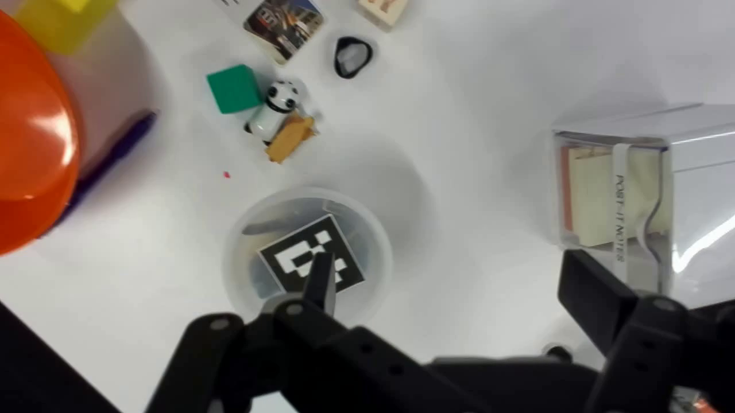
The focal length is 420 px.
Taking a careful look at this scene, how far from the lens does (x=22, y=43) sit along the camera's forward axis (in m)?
0.29

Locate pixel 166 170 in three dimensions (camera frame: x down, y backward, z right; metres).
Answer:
(-0.033, -0.355, -0.172)

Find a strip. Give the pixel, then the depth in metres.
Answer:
(620, 214), 0.281 metres

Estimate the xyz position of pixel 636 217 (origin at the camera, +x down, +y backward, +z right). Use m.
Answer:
(0.005, -0.271, 0.171)

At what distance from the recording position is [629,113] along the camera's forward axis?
375 mm

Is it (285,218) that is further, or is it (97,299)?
(97,299)

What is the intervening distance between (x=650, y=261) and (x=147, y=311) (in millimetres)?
406

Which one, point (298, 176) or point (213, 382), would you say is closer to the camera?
point (213, 382)

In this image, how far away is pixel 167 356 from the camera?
1.311 feet

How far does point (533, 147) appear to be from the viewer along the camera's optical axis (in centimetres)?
37.6

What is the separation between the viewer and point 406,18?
1.111ft

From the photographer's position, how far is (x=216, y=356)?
9.5 centimetres

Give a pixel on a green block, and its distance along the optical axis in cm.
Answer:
(235, 90), 31.5 cm

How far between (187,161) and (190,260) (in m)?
0.09

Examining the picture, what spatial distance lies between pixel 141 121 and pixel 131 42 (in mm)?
60

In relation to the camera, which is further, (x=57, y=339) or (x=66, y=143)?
(x=57, y=339)

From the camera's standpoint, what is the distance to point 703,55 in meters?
0.36

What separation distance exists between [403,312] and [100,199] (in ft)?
0.94

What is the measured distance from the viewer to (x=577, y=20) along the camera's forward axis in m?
0.35
